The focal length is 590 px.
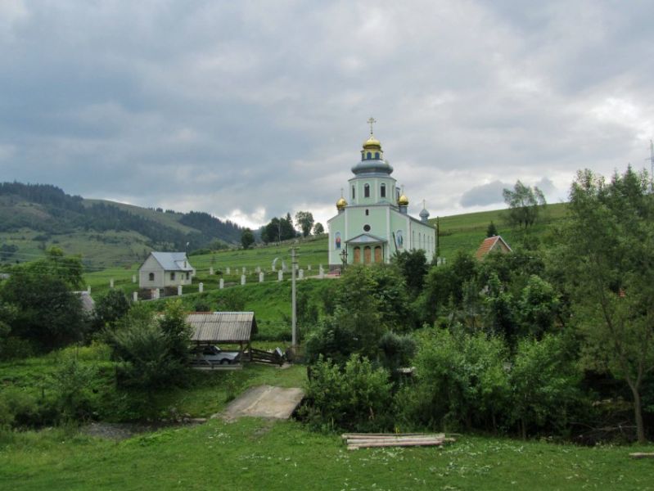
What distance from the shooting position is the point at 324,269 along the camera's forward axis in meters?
59.2

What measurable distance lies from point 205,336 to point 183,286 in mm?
27394

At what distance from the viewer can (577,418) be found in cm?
1733

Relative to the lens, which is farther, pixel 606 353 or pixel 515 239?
pixel 515 239

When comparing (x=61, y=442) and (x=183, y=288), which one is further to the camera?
(x=183, y=288)

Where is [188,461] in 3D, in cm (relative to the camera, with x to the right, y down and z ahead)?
(-313, 488, 1335)

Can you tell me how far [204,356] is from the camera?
2645 centimetres

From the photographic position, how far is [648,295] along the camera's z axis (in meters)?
14.9

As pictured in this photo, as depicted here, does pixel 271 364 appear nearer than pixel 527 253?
Yes

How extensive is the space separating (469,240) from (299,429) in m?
60.2

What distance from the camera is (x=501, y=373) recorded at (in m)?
16.6

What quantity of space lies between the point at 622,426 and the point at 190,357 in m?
15.4

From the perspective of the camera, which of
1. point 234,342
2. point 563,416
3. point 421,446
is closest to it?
point 421,446

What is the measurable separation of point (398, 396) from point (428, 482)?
6182mm

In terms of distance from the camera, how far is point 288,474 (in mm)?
12211

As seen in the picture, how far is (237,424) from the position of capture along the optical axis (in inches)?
659

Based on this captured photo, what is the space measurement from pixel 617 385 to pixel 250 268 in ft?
165

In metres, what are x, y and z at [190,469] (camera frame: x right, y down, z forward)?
(-2.94, 4.82, 12.71)

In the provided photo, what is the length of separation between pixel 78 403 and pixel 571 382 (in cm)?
1617

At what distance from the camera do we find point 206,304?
41.6 meters

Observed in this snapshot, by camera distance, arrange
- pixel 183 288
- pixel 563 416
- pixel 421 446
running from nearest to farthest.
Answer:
pixel 421 446
pixel 563 416
pixel 183 288

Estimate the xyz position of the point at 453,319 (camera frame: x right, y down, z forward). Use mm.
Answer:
(5779, 3374, 26875)

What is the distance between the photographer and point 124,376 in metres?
21.9
